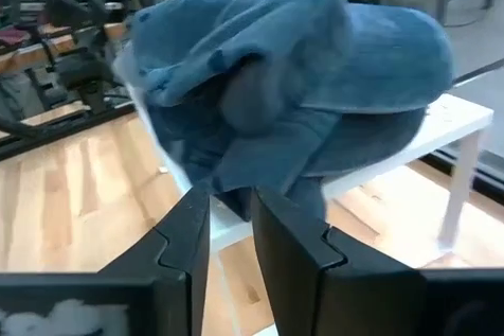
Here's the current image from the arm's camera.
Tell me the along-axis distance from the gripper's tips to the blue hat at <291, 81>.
6.6 cm
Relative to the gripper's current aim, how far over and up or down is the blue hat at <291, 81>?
3.0 cm right, 2.7 cm up
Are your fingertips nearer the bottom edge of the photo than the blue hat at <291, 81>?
yes
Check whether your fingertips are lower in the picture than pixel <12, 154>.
yes
